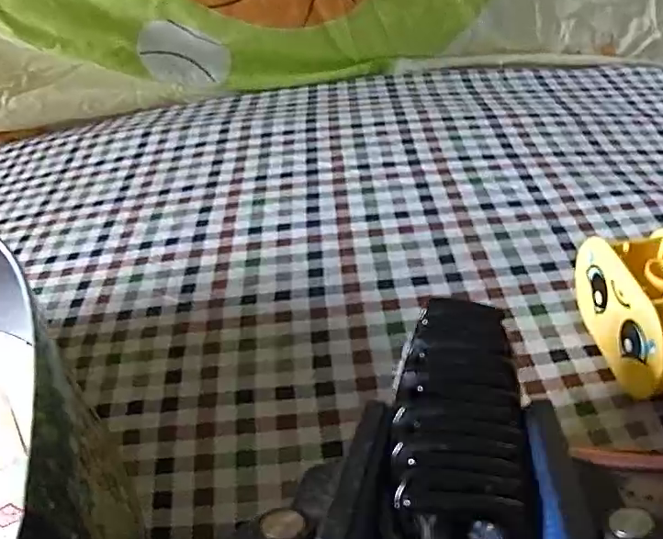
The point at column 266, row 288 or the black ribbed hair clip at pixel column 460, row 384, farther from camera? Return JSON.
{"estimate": "point at column 266, row 288"}
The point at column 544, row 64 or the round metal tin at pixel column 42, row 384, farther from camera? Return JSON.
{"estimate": "point at column 544, row 64"}
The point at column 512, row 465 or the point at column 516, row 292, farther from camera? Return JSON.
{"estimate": "point at column 516, row 292"}
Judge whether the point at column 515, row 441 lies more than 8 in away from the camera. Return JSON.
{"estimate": false}
